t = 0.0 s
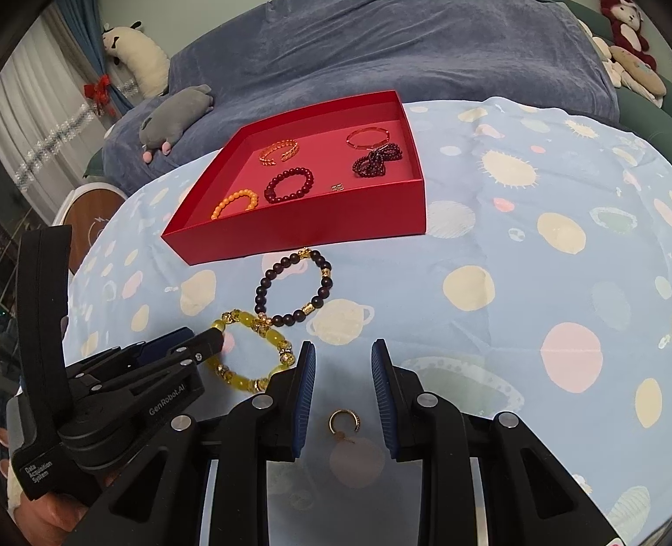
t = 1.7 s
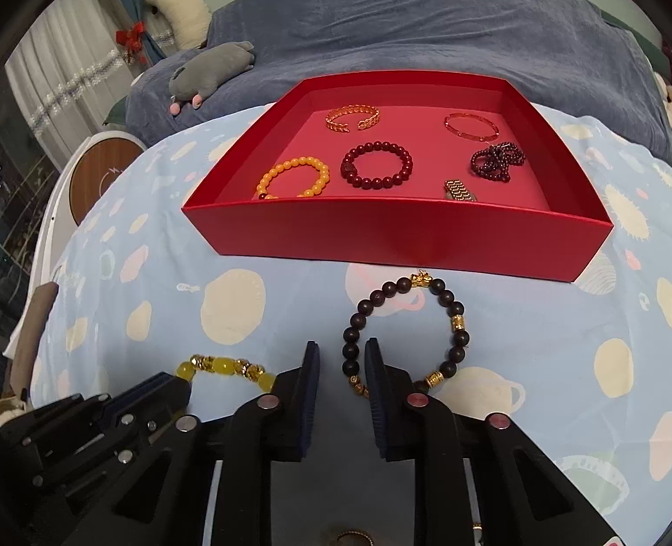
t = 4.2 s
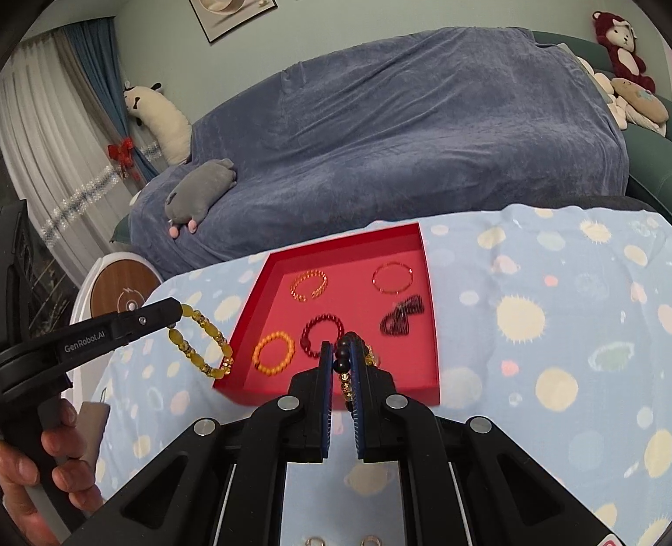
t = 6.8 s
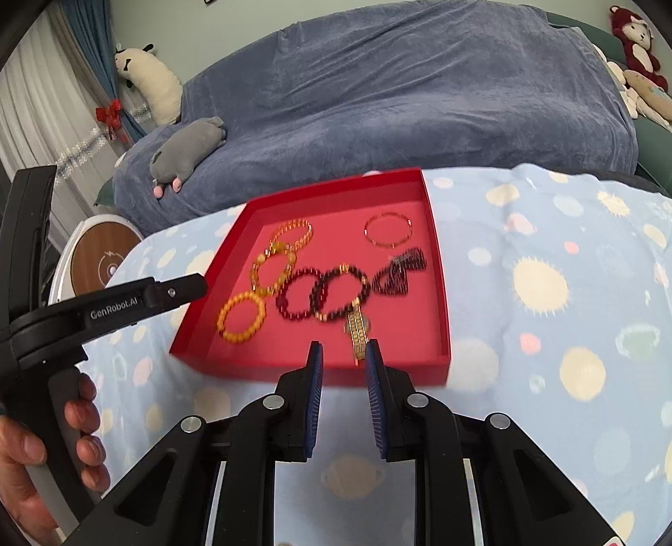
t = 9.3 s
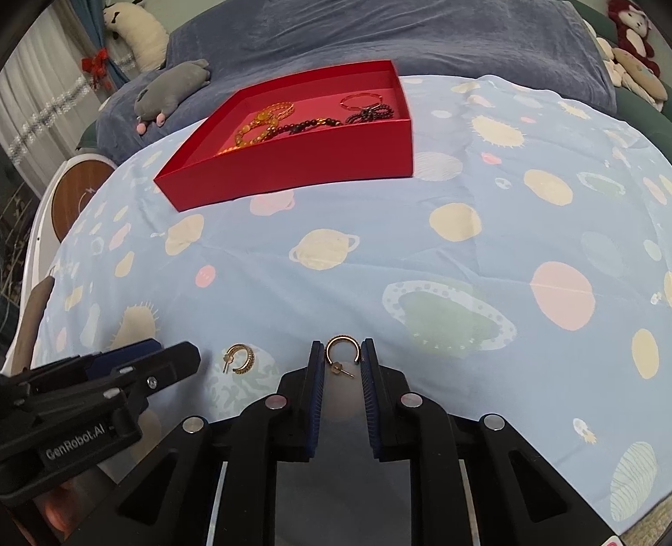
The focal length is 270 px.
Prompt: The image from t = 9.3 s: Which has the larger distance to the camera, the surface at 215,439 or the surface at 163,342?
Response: the surface at 163,342

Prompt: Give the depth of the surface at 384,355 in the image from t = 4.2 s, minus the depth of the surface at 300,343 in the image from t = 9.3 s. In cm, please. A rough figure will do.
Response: 14 cm

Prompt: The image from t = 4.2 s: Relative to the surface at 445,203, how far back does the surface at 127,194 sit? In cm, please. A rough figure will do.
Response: 48 cm

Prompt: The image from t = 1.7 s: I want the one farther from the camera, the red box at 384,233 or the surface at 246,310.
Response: the surface at 246,310

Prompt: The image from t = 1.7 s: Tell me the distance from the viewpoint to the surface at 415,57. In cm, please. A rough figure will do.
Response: 59 cm

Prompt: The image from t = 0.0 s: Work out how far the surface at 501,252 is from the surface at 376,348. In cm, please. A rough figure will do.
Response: 12 cm

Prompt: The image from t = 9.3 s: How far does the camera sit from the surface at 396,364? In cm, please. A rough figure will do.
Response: 12 cm

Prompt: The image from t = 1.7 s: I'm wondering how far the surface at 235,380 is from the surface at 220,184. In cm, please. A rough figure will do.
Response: 13 cm

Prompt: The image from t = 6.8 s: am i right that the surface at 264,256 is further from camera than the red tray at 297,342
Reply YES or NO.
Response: YES

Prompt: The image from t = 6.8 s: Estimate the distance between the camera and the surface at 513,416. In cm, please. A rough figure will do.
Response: 14 cm

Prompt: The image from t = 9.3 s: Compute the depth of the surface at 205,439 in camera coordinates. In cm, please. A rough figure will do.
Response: 6 cm

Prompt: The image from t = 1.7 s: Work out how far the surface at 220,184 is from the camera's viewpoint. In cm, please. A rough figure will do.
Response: 18 cm

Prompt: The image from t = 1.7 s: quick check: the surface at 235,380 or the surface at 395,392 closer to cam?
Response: the surface at 395,392

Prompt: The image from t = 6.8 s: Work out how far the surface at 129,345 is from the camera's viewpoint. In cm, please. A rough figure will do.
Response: 32 cm

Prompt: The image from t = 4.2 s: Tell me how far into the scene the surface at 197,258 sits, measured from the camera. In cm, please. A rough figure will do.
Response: 110 cm

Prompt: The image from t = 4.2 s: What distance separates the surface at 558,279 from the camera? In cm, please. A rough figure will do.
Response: 25 cm

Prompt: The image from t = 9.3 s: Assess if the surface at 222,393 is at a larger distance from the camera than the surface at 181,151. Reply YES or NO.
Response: NO

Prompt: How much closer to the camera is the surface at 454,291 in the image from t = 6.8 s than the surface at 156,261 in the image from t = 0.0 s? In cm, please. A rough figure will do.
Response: 7 cm

